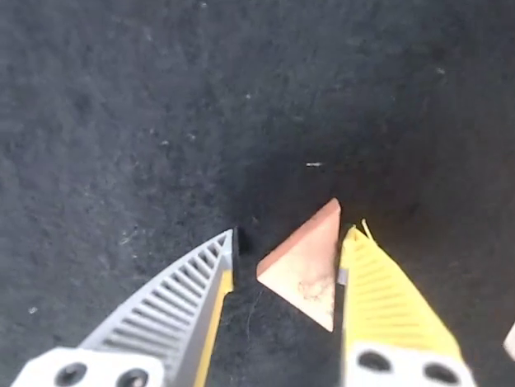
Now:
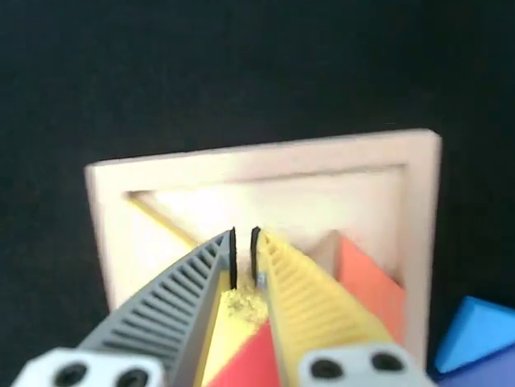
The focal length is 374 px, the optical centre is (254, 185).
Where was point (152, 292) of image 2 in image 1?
on the gripper
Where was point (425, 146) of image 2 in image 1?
out of view
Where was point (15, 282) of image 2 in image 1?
[491, 121]
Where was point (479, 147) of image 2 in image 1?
out of view
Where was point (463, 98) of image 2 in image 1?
out of view
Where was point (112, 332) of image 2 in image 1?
on the gripper
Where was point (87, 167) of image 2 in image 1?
out of view
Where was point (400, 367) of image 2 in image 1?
on the gripper
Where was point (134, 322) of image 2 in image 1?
on the gripper
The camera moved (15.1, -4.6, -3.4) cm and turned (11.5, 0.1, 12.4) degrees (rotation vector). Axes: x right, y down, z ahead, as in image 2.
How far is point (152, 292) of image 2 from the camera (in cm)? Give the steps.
Same point in image 1: it moves with the camera, so can't triangulate
Depth ≈ 9.6 cm
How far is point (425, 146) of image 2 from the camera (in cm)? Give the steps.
Same point in image 1: out of view, so can't triangulate
Depth ≈ 13.7 cm
